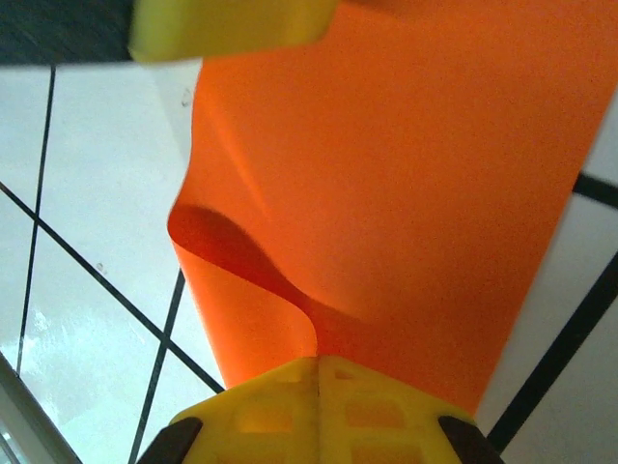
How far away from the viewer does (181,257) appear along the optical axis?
12.3 cm

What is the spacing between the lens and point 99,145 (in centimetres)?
14.7

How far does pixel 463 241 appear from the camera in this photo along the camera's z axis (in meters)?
0.081

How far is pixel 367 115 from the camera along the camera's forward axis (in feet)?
0.292

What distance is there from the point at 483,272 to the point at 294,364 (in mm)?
45

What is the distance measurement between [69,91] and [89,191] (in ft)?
0.137

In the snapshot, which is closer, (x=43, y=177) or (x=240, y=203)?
(x=240, y=203)

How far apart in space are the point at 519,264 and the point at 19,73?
8.49 inches

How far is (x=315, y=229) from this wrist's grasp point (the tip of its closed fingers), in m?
0.037

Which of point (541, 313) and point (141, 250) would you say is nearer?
point (541, 313)

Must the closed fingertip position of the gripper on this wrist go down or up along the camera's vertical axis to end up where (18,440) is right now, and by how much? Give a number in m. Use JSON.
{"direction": "down", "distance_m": 0.083}

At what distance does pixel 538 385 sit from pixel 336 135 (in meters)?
0.070

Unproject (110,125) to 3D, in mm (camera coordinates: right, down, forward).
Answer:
(-74, -42, 142)

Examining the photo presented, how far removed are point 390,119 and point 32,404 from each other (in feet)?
0.799

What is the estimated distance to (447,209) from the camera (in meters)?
0.082

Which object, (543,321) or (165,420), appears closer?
(543,321)

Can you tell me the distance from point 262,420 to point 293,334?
0.104ft

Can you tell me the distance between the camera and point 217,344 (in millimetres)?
118

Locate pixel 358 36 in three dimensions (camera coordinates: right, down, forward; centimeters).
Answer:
(1.2, -4.6, 8.8)

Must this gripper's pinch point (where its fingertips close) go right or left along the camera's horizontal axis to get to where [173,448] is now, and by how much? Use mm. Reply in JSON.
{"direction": "left", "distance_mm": 22}

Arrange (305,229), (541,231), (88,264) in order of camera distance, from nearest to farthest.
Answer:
(541,231) < (305,229) < (88,264)

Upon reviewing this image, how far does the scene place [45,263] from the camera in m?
0.182

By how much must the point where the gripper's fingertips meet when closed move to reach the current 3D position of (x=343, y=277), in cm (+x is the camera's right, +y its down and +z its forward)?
(0.7, -2.4, 0.3)

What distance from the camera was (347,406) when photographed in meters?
0.069

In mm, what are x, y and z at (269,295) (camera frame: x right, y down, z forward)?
(-11, 16, 105)

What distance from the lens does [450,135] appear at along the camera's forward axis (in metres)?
0.080

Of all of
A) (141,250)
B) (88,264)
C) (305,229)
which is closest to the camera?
(305,229)
